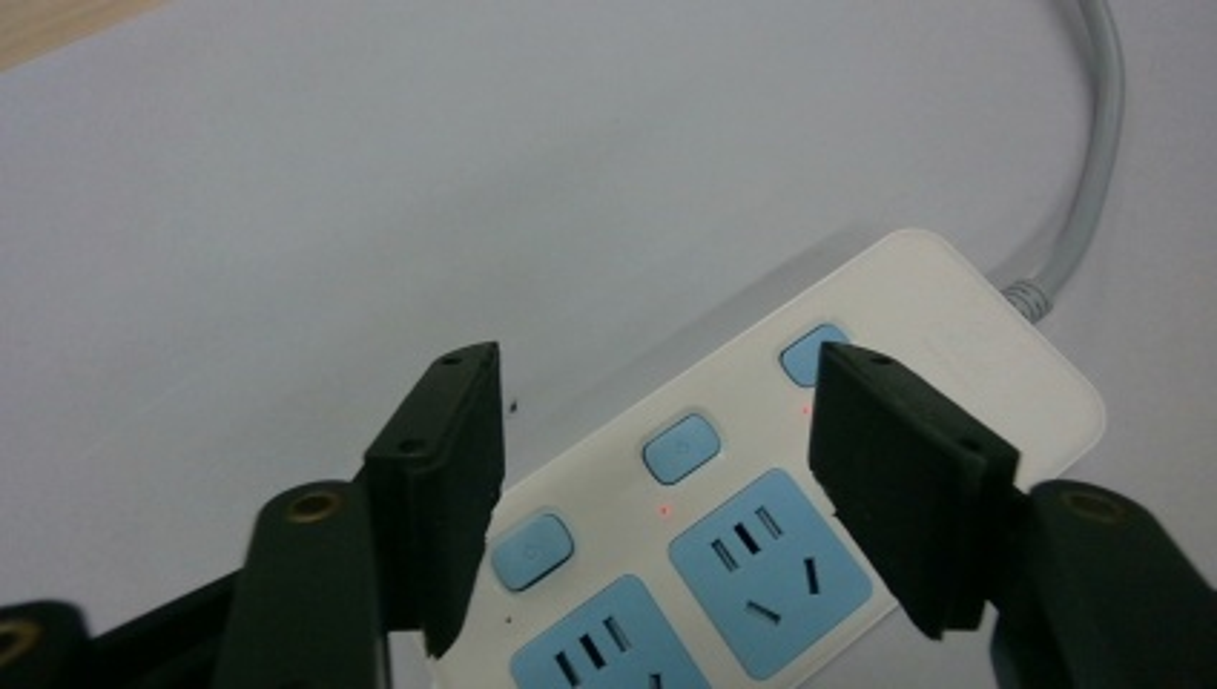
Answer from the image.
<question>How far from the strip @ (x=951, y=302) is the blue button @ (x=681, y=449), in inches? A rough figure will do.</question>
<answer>The real-world distance between the blue button @ (x=681, y=449) and the strip @ (x=951, y=302) is approximately 3 in.</answer>
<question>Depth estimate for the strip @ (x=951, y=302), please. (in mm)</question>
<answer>The strip @ (x=951, y=302) has a depth from the camera of 160 mm.</answer>
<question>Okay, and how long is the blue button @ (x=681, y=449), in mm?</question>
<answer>End to end, the blue button @ (x=681, y=449) spans about 17 mm.</answer>
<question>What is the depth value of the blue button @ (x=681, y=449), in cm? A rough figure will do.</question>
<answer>The z-distance from the camera to the blue button @ (x=681, y=449) is 15 cm.</answer>
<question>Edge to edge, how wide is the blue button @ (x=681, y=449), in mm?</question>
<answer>The width of the blue button @ (x=681, y=449) is 12 mm.</answer>
